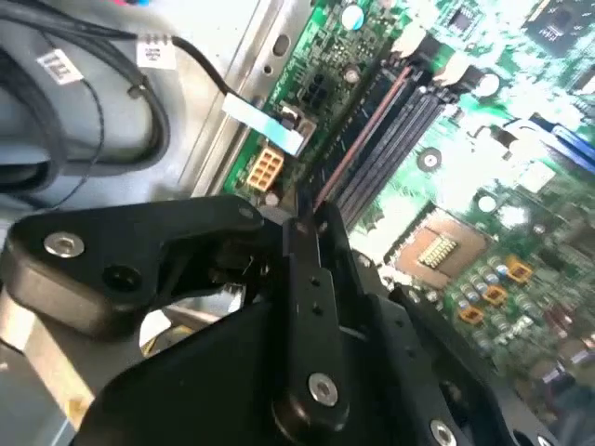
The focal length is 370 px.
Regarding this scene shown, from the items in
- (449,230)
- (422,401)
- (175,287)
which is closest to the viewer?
(422,401)

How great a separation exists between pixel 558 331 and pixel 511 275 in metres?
0.067

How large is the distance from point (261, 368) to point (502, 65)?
0.156m

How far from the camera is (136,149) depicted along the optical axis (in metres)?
0.188

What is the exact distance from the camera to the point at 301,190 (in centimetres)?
16.8

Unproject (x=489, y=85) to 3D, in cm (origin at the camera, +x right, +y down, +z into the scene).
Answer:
(8.3, -5.9, 15.7)

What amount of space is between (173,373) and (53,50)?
158mm

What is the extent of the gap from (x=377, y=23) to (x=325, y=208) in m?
0.077

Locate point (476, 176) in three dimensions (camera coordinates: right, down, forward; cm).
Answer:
(8.7, -2.3, 17.8)

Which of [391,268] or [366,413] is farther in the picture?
[391,268]

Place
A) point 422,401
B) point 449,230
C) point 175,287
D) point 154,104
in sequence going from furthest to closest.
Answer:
point 449,230
point 154,104
point 175,287
point 422,401

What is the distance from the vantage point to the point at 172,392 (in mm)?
58

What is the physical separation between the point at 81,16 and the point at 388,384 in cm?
18.3

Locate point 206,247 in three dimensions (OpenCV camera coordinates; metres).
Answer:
(-0.024, 0.007, 0.097)

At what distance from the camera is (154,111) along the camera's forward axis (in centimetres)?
16.9

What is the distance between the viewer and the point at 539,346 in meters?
0.237

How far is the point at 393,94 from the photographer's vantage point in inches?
4.94

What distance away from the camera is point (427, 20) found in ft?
0.476

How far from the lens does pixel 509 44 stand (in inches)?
5.87

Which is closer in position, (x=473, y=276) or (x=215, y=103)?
(x=215, y=103)

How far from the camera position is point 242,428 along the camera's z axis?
58 millimetres

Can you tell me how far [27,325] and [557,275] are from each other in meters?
0.244

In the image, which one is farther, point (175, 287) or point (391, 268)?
point (391, 268)
